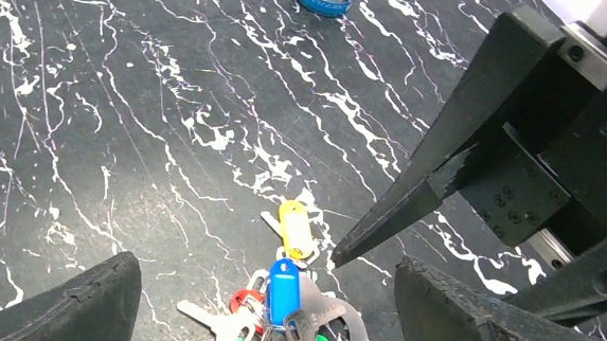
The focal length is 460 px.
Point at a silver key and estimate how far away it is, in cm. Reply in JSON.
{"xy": [230, 326], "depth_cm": 29.8}
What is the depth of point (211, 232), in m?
0.331
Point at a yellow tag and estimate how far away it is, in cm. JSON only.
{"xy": [299, 243], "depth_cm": 34.2}
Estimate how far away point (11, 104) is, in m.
0.337
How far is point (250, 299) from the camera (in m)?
0.312
